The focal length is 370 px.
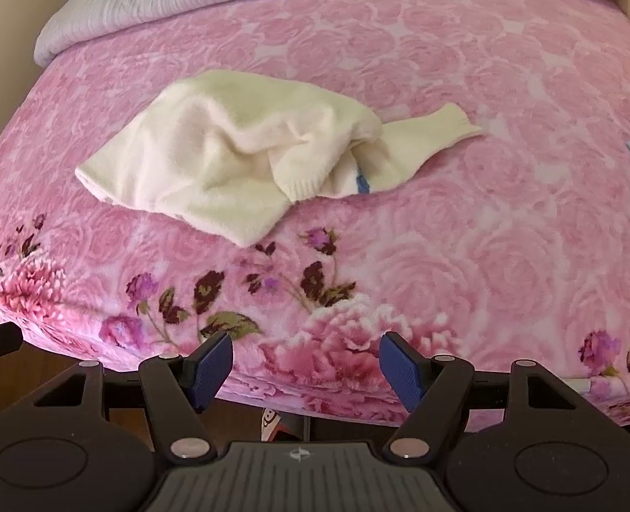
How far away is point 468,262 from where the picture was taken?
419mm

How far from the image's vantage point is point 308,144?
467 millimetres

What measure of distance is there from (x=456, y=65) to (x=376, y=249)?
1.342ft

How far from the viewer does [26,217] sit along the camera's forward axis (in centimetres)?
64.8

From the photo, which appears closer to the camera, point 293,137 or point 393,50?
point 293,137

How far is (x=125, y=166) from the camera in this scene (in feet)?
1.746

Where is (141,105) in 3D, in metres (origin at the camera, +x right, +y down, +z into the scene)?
(-0.394, -0.344, 0.724)

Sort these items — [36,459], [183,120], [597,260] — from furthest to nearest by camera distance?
1. [183,120]
2. [597,260]
3. [36,459]

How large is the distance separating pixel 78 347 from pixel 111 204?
0.893 ft

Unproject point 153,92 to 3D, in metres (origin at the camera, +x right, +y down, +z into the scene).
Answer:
(-0.371, -0.378, 0.733)

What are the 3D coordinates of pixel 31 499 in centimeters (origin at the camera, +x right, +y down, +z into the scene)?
(-4.3, 3.7, 3.4)

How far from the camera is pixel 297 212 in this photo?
50.0 centimetres

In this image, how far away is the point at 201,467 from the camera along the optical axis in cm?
5.2

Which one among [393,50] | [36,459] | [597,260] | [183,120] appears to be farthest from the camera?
[393,50]

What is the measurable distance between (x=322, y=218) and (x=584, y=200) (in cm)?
37.9

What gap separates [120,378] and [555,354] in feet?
1.403

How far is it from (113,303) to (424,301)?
0.442m

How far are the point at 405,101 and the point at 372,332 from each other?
38.4 centimetres

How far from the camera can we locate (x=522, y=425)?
5.9cm

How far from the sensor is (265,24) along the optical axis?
75.2 cm

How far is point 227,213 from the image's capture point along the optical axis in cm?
50.0

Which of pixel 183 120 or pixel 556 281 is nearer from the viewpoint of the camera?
pixel 556 281
